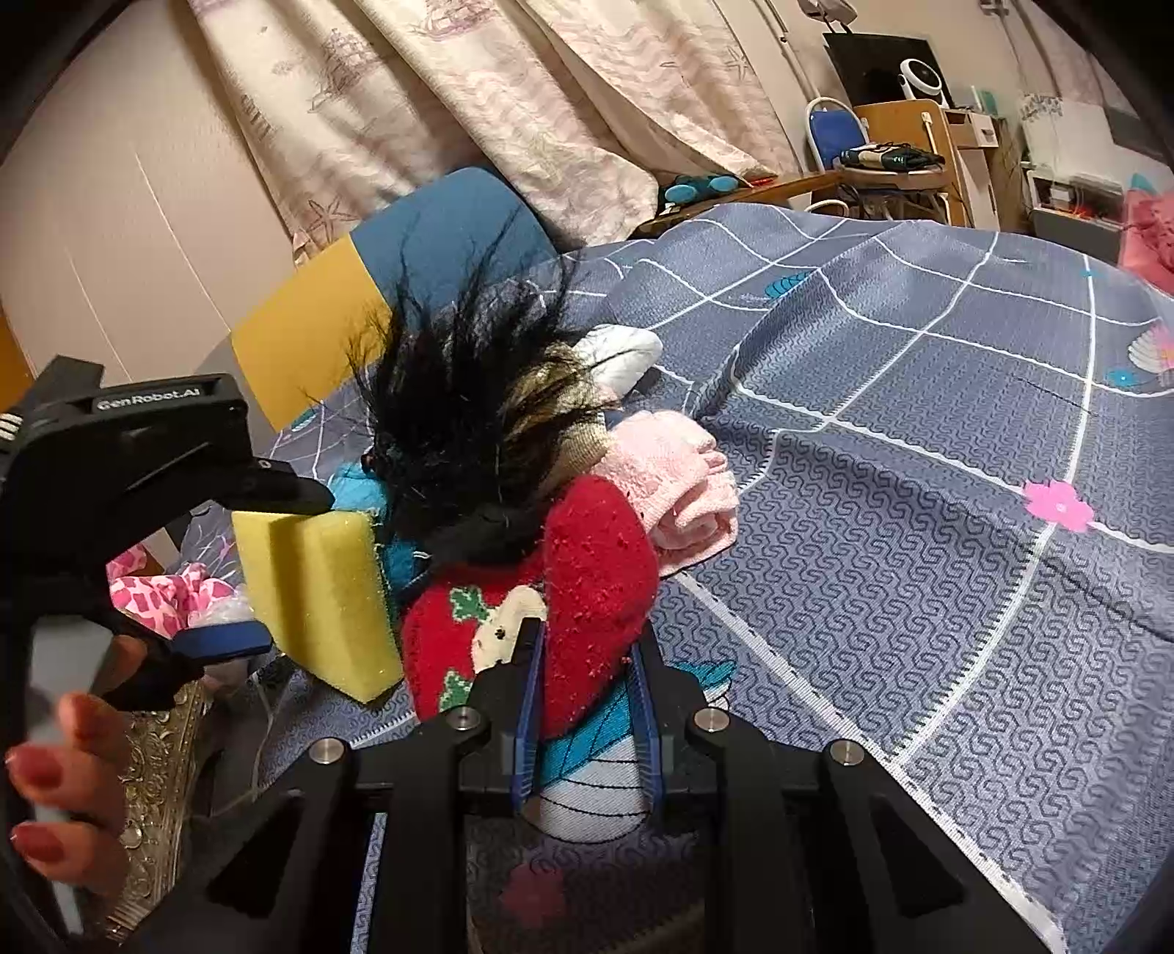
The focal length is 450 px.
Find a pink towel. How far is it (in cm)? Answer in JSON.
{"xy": [670, 468], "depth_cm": 13.3}
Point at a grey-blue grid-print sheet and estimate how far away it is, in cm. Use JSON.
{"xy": [894, 385], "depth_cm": 16.3}
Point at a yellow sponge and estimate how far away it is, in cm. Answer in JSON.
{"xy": [312, 574], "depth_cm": 14.0}
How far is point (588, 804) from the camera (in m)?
0.097
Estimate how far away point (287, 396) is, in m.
0.828
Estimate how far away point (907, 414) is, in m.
0.147
